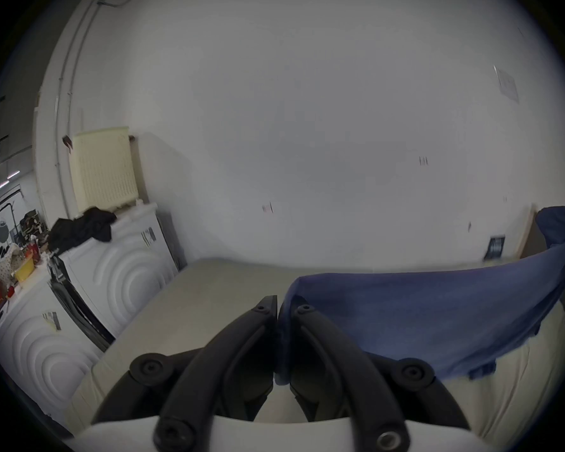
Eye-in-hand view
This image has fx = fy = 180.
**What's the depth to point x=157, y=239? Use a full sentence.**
The z-distance from the camera to point x=157, y=239 is 81 cm.

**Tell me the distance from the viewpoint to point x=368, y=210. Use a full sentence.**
From where the picture was taken, point x=368, y=210 is about 65 cm away.

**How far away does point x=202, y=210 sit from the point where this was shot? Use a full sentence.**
From the viewpoint of this photo, point x=202, y=210 is 87 cm away.

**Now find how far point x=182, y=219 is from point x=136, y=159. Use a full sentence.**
The distance of point x=136, y=159 from point x=182, y=219 is about 55 cm.

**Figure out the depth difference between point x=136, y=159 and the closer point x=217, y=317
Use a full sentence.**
From the camera, point x=136, y=159 is more distant than point x=217, y=317 by 32 cm.

